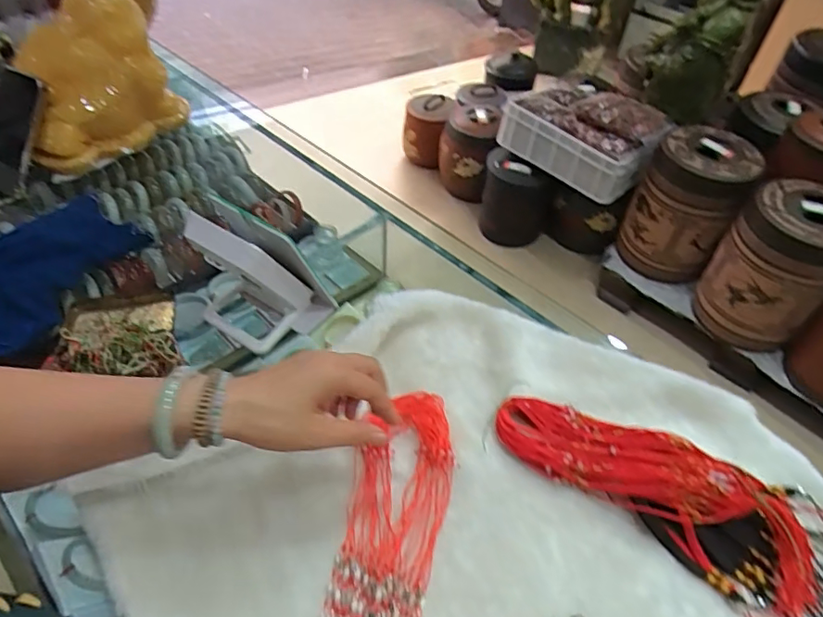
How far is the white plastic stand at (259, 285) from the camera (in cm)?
58.0
